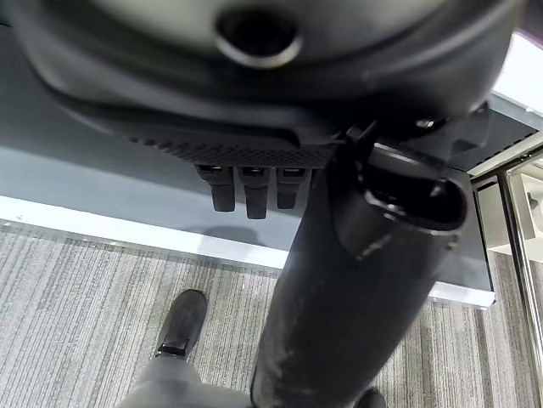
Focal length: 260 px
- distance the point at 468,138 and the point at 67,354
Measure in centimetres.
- 65.8 cm
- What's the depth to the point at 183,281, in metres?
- 0.558 m
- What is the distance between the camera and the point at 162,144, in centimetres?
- 6.4 cm
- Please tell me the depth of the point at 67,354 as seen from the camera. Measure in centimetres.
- 47.4 cm
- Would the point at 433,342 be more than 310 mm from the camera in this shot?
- yep
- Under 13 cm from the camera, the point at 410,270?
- yep
